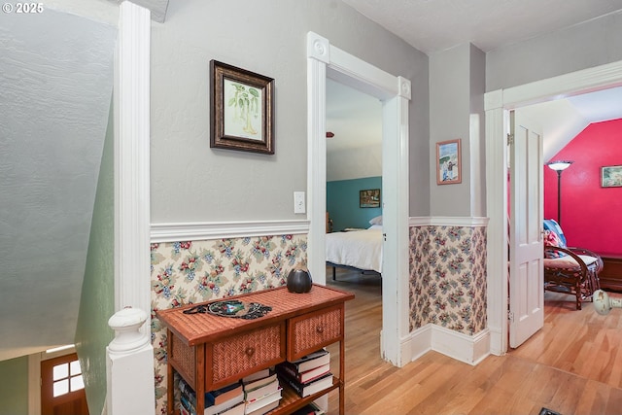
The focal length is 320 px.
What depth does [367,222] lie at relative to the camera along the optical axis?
7348 mm

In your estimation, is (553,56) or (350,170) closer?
(553,56)

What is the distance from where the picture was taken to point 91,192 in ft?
6.10

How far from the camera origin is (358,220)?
297 inches

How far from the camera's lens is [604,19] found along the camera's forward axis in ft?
7.11

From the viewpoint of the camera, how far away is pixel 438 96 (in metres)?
2.72

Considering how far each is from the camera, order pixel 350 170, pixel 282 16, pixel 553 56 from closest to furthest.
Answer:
1. pixel 282 16
2. pixel 553 56
3. pixel 350 170

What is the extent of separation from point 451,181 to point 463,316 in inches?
42.4

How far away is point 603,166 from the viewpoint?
16.1 feet

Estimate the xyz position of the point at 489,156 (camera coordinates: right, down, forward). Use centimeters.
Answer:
(147, -42, 264)

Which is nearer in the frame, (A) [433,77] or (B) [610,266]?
(A) [433,77]

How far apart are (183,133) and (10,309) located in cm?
219

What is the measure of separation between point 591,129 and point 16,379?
8.55 meters

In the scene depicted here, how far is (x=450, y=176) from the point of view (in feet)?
8.61

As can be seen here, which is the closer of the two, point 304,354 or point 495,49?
point 304,354

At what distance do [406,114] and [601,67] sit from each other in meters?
1.28

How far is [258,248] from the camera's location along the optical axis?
166cm

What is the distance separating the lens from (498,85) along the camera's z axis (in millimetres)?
2652

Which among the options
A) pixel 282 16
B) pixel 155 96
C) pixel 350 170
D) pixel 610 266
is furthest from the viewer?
pixel 350 170

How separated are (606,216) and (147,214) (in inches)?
246

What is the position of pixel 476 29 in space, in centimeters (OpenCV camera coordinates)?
(122, -130, 235)

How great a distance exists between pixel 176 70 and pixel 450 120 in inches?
83.9

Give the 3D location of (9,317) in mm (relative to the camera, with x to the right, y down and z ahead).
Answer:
(-2322, 845, 2469)
